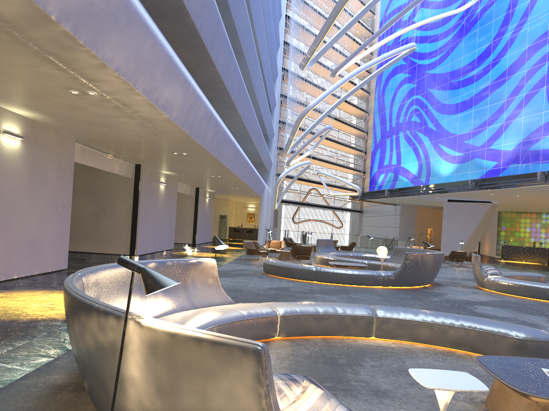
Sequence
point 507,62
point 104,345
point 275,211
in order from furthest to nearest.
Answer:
point 275,211
point 507,62
point 104,345

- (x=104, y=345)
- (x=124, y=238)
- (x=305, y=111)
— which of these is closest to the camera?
(x=104, y=345)

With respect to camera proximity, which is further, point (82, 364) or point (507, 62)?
point (507, 62)

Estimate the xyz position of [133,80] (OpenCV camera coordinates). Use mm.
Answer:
(-2122, -2124, 7136)

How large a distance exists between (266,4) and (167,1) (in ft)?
57.0

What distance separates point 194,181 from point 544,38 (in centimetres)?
1942

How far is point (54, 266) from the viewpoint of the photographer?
11641mm

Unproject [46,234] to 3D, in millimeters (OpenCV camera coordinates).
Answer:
(-5361, 293, 11193)

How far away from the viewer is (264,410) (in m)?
1.97

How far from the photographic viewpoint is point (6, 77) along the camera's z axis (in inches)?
282

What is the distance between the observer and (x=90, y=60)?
611 cm

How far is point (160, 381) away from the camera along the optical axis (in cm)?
226

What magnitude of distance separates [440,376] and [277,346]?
3066 millimetres

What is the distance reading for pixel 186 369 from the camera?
215 cm

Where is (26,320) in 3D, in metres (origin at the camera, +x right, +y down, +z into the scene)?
(-3.35, 1.33, 6.40)

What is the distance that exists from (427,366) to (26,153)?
29.6 ft

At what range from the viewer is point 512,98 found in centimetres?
2637

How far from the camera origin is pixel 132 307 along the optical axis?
16.1ft

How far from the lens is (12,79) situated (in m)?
7.23

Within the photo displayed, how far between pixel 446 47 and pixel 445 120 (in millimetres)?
5062

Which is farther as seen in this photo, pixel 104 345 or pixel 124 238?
pixel 124 238

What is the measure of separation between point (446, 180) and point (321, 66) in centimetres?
2565

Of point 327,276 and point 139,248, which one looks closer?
point 327,276
